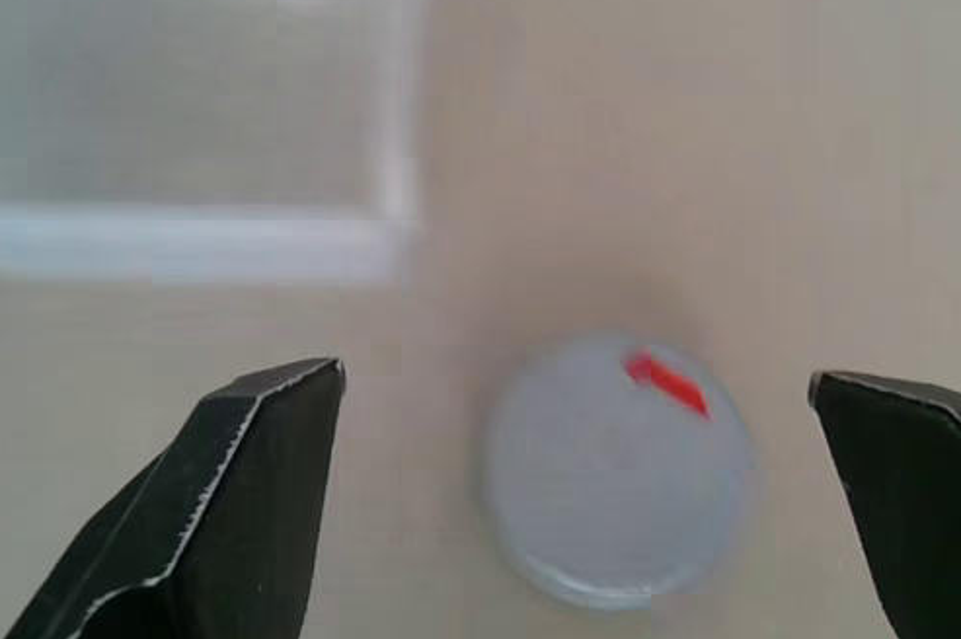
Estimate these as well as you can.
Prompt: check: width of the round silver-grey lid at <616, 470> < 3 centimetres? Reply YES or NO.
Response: NO

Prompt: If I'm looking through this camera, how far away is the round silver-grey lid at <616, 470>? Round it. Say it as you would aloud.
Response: Fifteen centimetres

